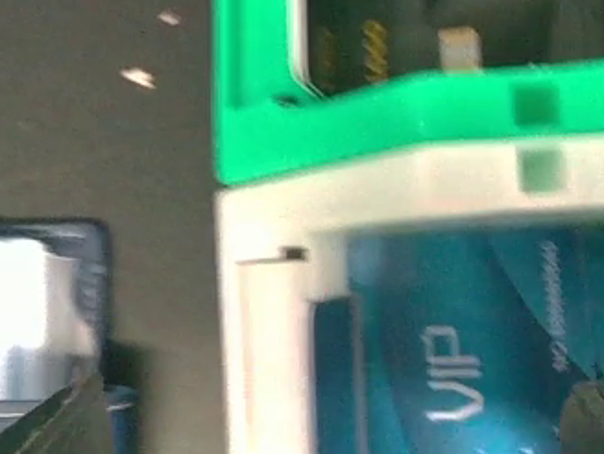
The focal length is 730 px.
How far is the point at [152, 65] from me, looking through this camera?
19.0 cm.
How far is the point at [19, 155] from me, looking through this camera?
19.1 cm.
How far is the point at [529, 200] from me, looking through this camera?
10.3 cm.
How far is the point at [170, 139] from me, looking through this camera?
18.8 cm.
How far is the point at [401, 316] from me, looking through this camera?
16.5 cm.
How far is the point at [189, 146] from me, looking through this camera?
18.8 cm.
